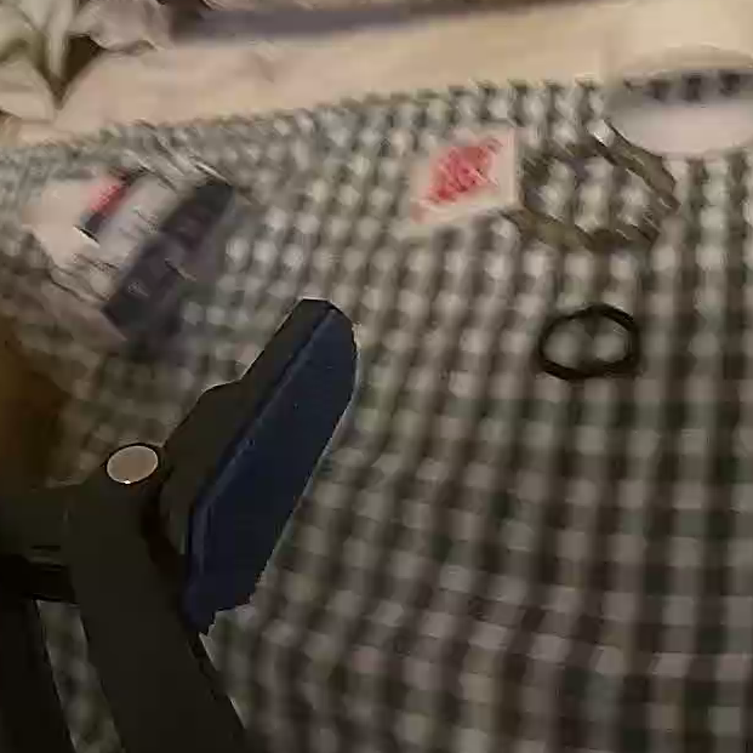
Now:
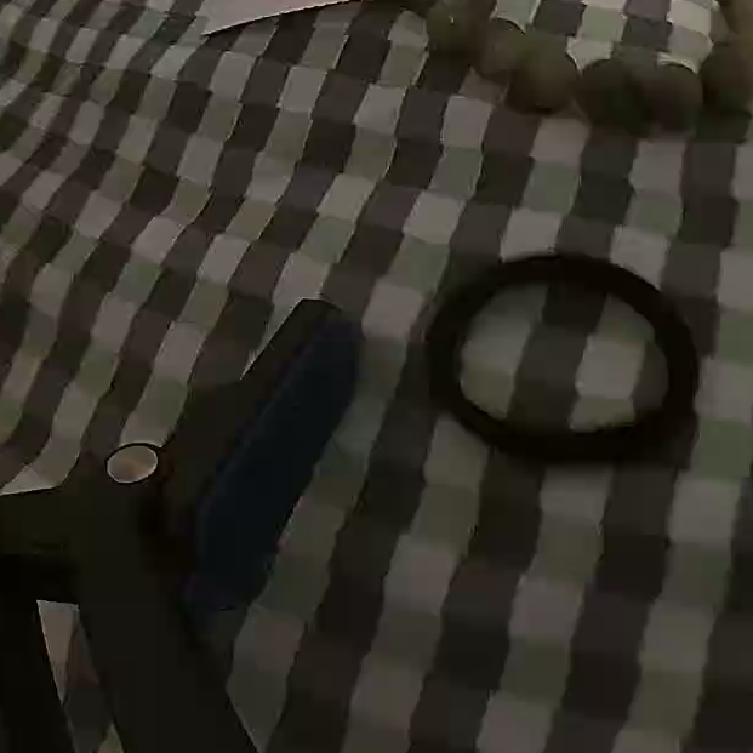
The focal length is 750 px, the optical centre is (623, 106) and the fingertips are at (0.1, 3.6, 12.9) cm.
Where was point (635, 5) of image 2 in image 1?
[607, 194]
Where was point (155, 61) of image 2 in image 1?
[375, 261]
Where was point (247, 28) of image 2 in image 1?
[424, 239]
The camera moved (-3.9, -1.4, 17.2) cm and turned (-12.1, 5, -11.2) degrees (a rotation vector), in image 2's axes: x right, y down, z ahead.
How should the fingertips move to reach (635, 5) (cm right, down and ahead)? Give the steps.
In image 1: (607, 194)
Lens distortion: small
Corrected for the turn = (607, 194) rotated by (12.1, -5, 11.2) degrees = (540, 25)
Parallax in x = 540 - 635 = -95 px
Pixels from centre = 540 - 623 = -83 px
Depth = (focal length * move right - pixels from centre * move ahead) / parallax = (750 * (-3.9) - (-83) * 17.2) / (-95) = (-2925 - (-1427.6)) / (-95) = -1497.4 / (-95) = 15.8 cm
Right of the camera = (x - centre x) * depth / focal length = (635 - 623) * 15.8 / 750 = 0.3 cm
Down from the camera = (y - centre y) * depth / focal length = (5 - 106) * 15.8 / 750 = -2.1 cm
From the fingertips = (right, down, depth) - fingertips = (0.3, -2.1, 15.8) - (0.1, 3.6, 12.9) = (0.2, -5.7, 2.9) cm
Between the fingers? no
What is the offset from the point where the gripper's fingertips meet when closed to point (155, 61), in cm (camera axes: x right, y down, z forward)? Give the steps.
In image 1: (375, 261)
Lens distortion: too large to triangulate
Estimated depth ~ 14.9 cm
Right of the camera ~ -10.8 cm
Down from the camera ~ -1.1 cm
From the fingertips = (right, down, depth) - fingertips = (-10.8, -1.1, 14.9) - (0.1, 3.6, 12.9) = (-10.9, -4.7, 2.0) cm
Between the fingers? no
